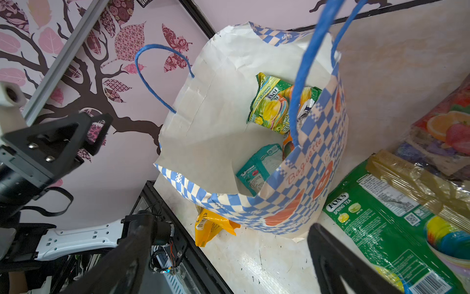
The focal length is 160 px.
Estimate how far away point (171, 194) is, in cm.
63.1
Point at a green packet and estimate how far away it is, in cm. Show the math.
Location: (262, 164)
Opposite edges: (245, 185), (279, 146)
Size in pixels = sqrt((279 - 245)**2 + (185 - 146)**2) = 52 px
Physical size ~ 13.2 cm
Distance = focal length * physical size / size in pixels = 160 * 13.2 / 52 = 40.6 cm
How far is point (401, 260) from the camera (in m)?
0.222
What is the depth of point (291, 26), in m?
0.597
